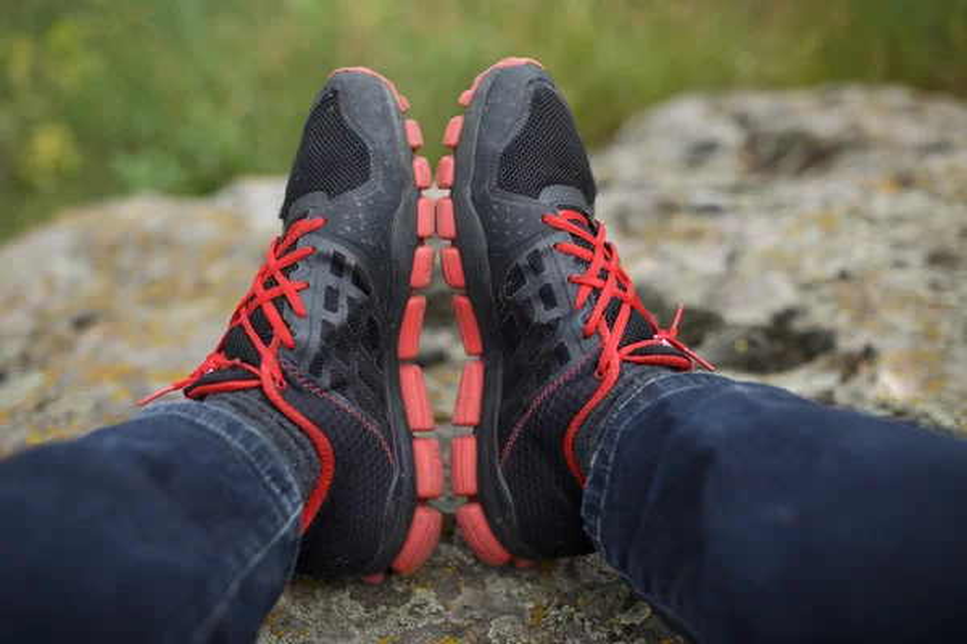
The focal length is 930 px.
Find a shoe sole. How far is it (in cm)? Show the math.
Pixel: (408, 387)
Endpoints: (384, 78), (413, 570)
Span in pixels = √((413 − 384)² + (570 − 78)²) = 493 px
Physical span ≈ 28.0 cm
Distance = focal length × physical span ÷ span in pixels = 930 × 28.0 ÷ 493 = 52.8 cm
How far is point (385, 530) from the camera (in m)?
0.48
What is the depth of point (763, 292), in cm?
64.4
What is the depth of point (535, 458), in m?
0.50
